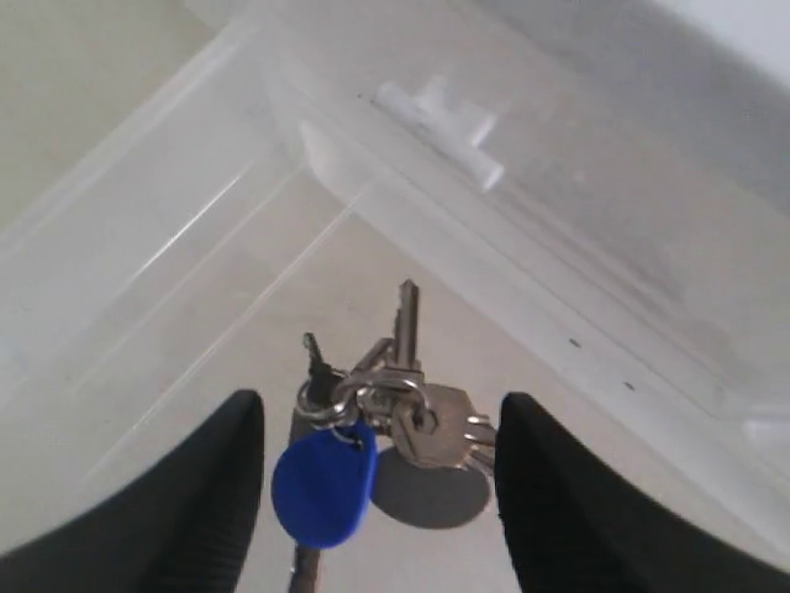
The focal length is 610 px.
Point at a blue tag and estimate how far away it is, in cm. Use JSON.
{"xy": [325, 483], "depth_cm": 17.9}
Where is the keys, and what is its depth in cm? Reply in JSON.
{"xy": [399, 414], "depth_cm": 18.7}
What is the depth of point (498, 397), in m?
0.273
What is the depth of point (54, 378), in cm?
27.3
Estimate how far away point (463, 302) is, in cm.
28.5
